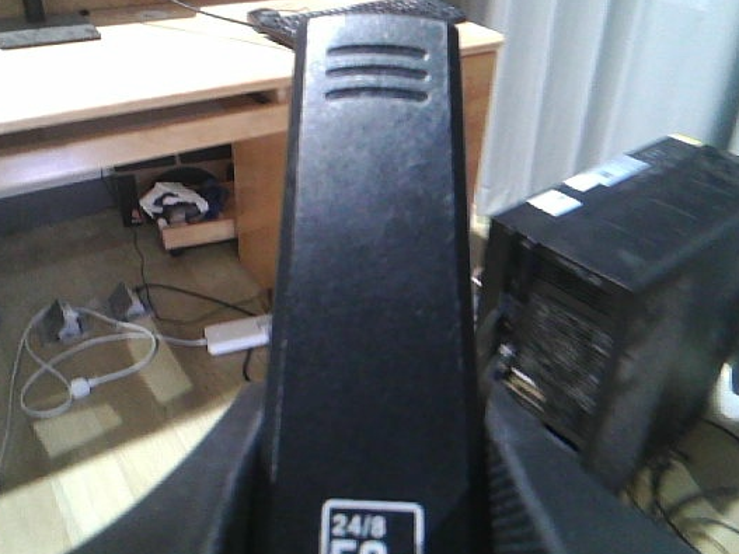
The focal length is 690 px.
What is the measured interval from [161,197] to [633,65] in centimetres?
131.2

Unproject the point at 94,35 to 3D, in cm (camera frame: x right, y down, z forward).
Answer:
(-50.6, -44.4, 126.7)

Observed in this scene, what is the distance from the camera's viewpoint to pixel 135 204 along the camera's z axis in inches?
81.63

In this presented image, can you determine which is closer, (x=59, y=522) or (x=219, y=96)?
(x=219, y=96)

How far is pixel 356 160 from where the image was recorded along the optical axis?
0.114 m

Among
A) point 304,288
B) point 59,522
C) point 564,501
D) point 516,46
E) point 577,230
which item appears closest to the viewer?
point 564,501

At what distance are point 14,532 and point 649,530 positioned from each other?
4.643 ft

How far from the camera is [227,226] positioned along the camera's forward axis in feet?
6.573

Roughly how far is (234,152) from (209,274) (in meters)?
0.364

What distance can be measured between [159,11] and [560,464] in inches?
60.61

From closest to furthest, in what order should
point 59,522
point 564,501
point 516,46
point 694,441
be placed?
1. point 564,501
2. point 59,522
3. point 694,441
4. point 516,46

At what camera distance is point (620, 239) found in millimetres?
1055

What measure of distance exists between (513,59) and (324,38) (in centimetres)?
196.5

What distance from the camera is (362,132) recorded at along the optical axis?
116 mm

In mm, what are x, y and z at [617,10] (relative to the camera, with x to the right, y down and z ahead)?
(581, -625, 1610)

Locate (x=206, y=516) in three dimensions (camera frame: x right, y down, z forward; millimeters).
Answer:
(-18, 27, 78)

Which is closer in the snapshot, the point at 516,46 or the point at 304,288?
the point at 304,288

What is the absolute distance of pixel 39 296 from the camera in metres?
1.827

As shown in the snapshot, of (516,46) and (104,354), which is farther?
(516,46)

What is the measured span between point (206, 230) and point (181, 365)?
19.47 inches

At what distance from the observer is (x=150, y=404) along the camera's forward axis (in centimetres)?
152.9

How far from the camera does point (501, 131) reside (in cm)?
209.7

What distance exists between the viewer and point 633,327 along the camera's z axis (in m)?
1.000
